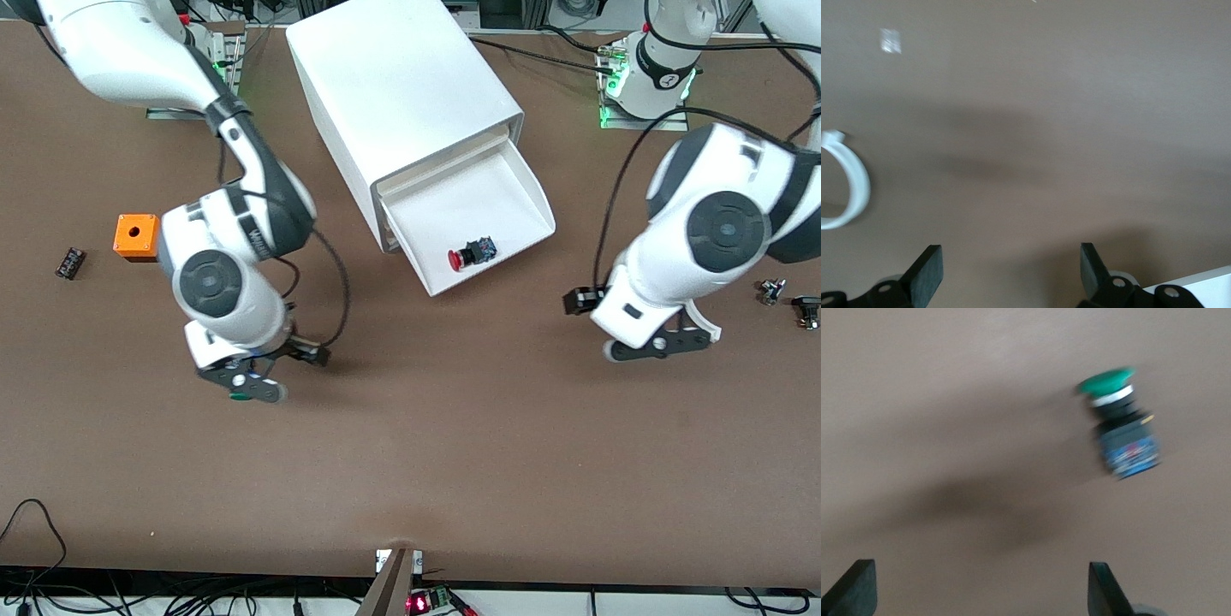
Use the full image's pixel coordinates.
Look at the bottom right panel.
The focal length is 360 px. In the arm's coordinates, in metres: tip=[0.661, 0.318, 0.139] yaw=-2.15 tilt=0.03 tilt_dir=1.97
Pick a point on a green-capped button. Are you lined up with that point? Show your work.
Green-capped button: at (1120, 424)
Where the gripper would land: (997, 486)
Gap right in the image ≈ 0.094 m
Gap up in the image ≈ 0.054 m
Image right, in the arm's axes = (cos(yaw), sin(yaw)) = (cos(-2.15), sin(-2.15)) = (-0.547, -0.837)
Image up, in the arm's axes = (-sin(yaw), cos(yaw)) = (0.837, -0.547)
Move = gap right * image right + gap up * image up = 0.094 * (-0.547, -0.837) + 0.054 * (0.837, -0.547) = (-0.006, -0.108) m
Goal = tip + move = (0.661, 0.318) + (-0.006, -0.108) = (0.655, 0.210) m
Length of the move = sqrt((-0.006)^2 + (-0.108)^2) = 0.108 m
Lined up (within 0.02 m)? 0.108 >= 0.02, so no
